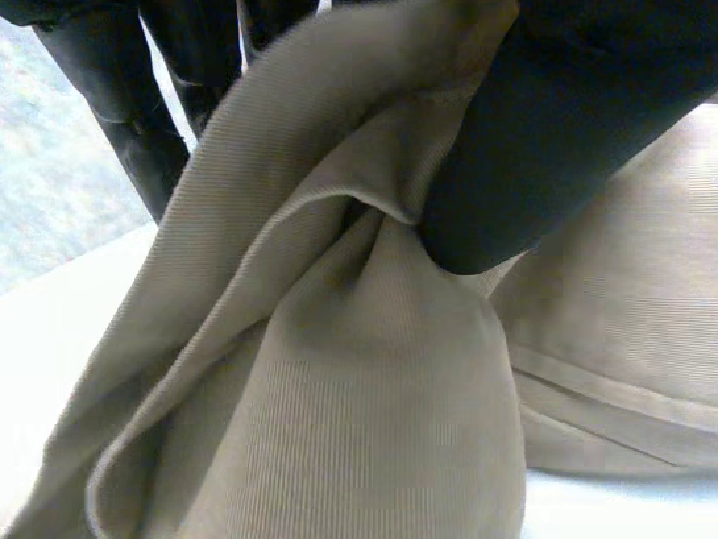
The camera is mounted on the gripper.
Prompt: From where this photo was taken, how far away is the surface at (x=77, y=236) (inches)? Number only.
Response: 24.2

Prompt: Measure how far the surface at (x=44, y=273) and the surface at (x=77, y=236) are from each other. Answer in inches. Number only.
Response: 2.3

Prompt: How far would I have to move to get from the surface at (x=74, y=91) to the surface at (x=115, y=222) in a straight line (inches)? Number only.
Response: 6.0

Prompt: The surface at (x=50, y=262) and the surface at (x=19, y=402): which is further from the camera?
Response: surface at (x=50, y=262)

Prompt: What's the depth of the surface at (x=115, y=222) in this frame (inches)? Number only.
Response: 24.8

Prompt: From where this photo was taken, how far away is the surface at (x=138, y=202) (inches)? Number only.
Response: 24.9

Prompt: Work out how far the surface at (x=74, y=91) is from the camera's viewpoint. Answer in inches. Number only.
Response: 22.5

